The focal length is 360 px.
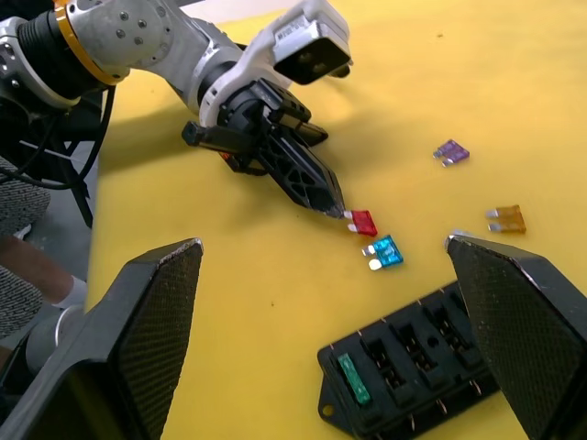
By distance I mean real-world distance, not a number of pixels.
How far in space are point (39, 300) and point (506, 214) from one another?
2.349ft

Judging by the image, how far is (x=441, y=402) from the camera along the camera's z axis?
0.525 ft

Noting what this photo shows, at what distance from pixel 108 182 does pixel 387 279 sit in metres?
0.24

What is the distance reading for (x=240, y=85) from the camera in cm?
24.1

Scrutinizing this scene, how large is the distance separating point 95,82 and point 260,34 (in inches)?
5.48

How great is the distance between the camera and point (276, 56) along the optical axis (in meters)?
0.22

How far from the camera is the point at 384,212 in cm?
24.2

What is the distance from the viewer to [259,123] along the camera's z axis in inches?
9.42

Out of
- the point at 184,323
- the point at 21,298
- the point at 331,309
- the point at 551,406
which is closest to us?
the point at 551,406

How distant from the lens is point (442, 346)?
16.4 centimetres

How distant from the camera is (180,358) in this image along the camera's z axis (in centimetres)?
8.5

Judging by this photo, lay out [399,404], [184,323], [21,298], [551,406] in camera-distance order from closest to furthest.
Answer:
1. [551,406]
2. [184,323]
3. [399,404]
4. [21,298]

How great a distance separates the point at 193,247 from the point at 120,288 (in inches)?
1.18

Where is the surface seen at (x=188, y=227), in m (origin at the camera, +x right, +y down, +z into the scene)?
(-0.076, 0.007, 0.257)

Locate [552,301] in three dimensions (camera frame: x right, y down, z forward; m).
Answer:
(0.047, 0.015, 0.065)

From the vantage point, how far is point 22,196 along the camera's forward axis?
666 millimetres

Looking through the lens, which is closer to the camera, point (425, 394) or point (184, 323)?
point (184, 323)

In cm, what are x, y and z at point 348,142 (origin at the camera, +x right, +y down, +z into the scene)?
(4.2, -6.0, 28.8)

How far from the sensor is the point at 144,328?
0.07m

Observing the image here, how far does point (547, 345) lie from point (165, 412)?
0.08 meters

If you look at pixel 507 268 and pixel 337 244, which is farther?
pixel 337 244

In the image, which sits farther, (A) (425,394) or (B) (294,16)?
(B) (294,16)

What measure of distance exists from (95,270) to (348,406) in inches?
7.52
